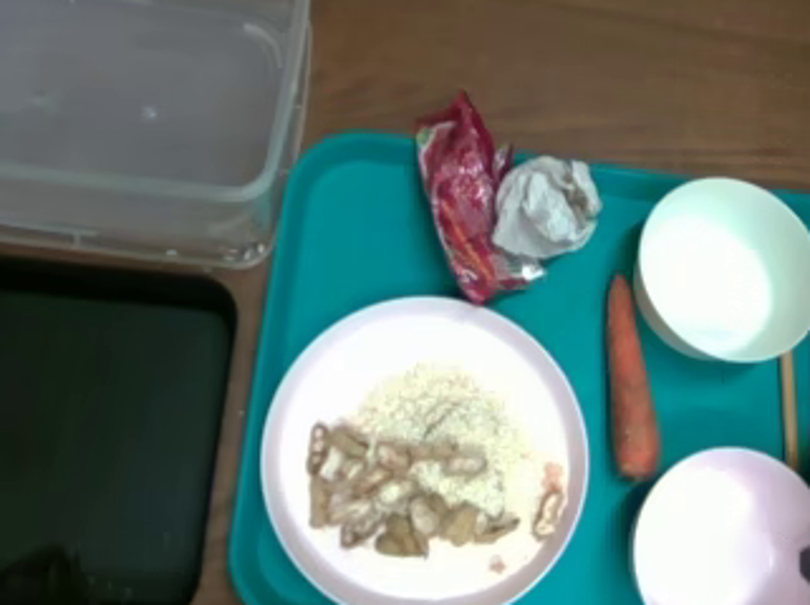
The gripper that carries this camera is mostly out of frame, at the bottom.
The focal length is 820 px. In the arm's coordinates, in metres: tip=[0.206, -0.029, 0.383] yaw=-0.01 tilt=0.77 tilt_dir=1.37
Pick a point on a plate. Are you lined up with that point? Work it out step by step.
Plate: pixel (420, 328)
Going straight down, the gripper lands at: (358, 563)
Error right in the picture ≈ 0.030 m
Error up in the picture ≈ 0.135 m
Picture right, in the arm's axes = (cos(yaw), sin(yaw)) = (cos(-0.01), sin(-0.01)) = (1.000, -0.010)
Picture up, in the arm's axes = (-sin(yaw), cos(yaw)) = (0.010, 1.000)
Move = error right * picture right + error up * picture up = 0.030 * (1.000, -0.010) + 0.135 * (0.010, 1.000) = (0.031, 0.135) m
New position = tip + move = (0.206, -0.029) + (0.031, 0.135) = (0.237, 0.106) m
Length of the move = sqrt(0.031^2 + 0.135^2) = 0.139 m
Lined up (within 0.02 m)? 0.139 >= 0.02, so no
